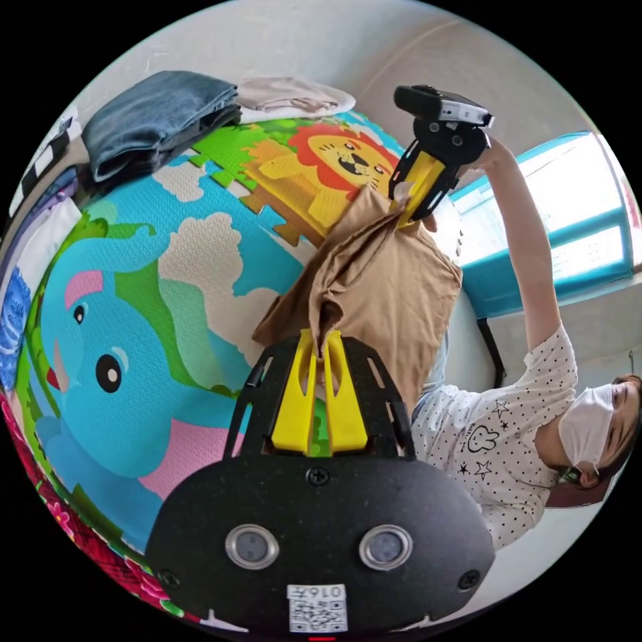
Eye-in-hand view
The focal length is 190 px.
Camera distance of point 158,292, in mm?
203 millimeters.
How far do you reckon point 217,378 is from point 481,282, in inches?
104.9 inches.
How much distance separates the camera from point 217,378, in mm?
224 millimeters.
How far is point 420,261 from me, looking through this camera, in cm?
37.1 centimeters.
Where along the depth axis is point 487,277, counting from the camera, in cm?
168.2 centimeters.
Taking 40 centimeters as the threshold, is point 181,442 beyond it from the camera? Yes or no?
No.
